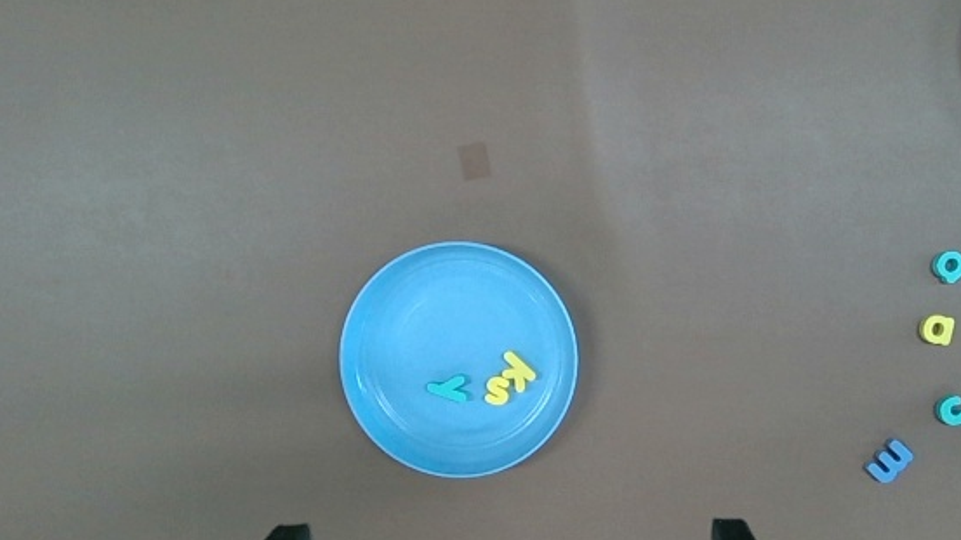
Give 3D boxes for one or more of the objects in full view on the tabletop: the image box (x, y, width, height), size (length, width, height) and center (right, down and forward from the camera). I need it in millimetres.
blue plate: [339, 243, 240, 234]; [193, 193, 19]; [-17, 76, 576] mm

